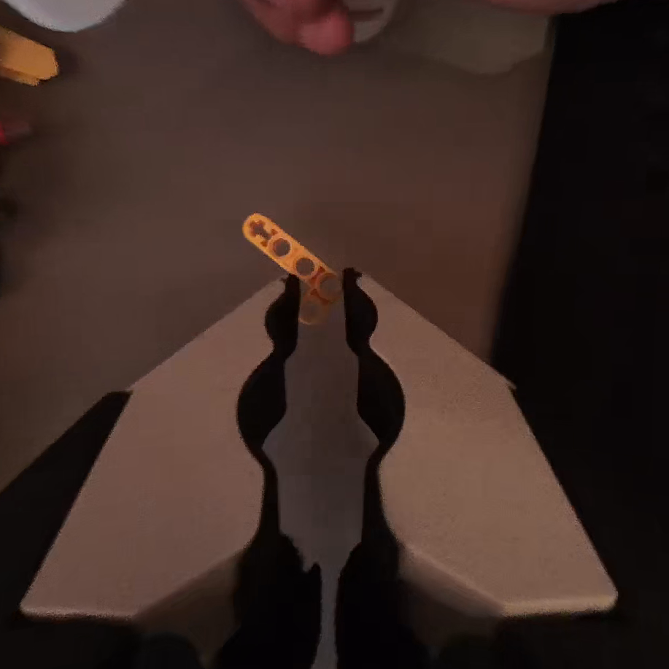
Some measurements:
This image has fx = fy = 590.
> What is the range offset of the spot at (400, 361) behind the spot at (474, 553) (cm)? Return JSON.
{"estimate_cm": 3.3}
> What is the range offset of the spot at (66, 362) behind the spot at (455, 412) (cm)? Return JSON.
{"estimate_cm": 7.5}
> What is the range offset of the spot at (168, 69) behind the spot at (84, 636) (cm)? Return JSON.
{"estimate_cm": 12.8}
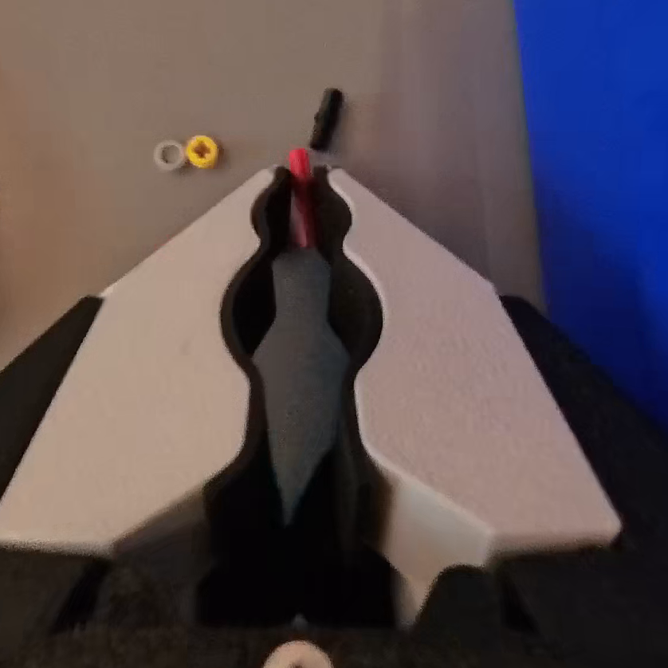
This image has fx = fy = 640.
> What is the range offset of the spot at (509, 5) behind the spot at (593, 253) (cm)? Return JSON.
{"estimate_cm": 4.1}
